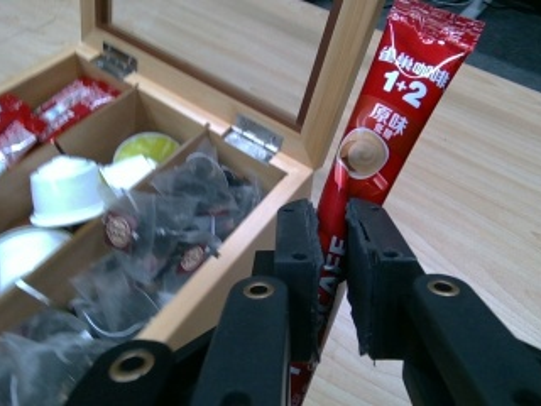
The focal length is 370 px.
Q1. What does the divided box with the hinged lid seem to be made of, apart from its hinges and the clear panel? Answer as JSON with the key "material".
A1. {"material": "wood"}

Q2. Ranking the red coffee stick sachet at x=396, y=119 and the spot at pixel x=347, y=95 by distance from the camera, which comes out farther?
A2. the spot at pixel x=347, y=95

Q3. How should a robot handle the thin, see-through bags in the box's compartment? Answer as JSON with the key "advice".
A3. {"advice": "Pinch one bag gently and lift it slowly, so it doesn't tear or pull the others out with it."}

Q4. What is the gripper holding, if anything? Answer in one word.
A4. Sachet

